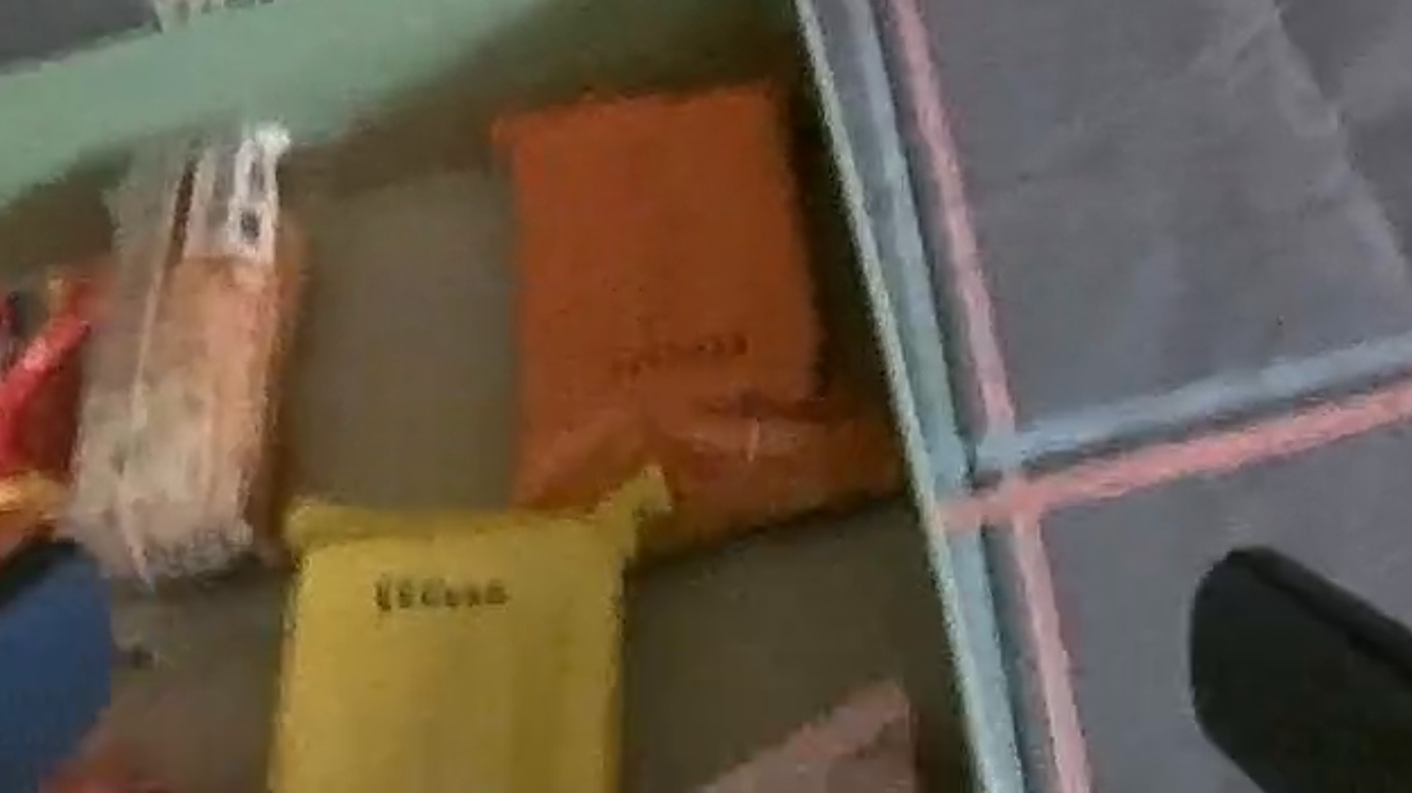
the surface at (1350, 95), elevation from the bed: 0.0 centimeters
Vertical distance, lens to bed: 24.7 centimeters
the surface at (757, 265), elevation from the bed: 2.4 centimeters
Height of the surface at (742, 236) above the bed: 2.3 centimeters
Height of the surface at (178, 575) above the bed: 1.9 centimeters
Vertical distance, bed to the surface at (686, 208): 2.3 centimeters
